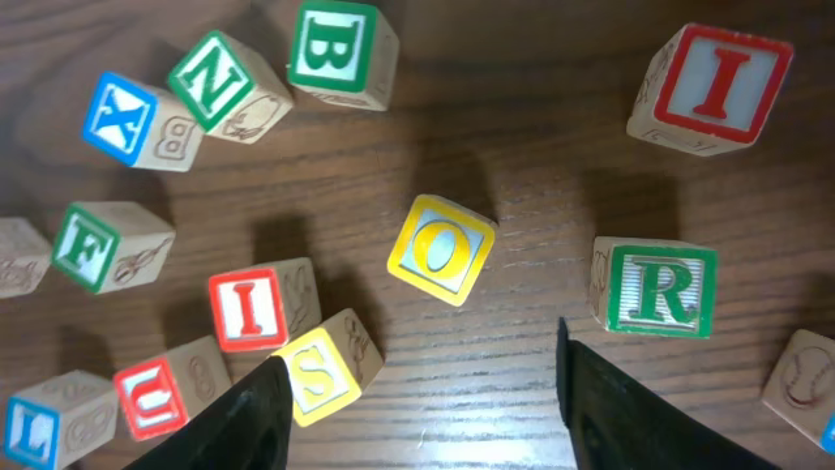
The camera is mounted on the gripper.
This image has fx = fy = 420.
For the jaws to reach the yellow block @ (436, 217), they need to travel 0.3 inches right, 0.7 inches up and 2.3 inches forward.
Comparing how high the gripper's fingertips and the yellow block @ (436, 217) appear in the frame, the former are lower.
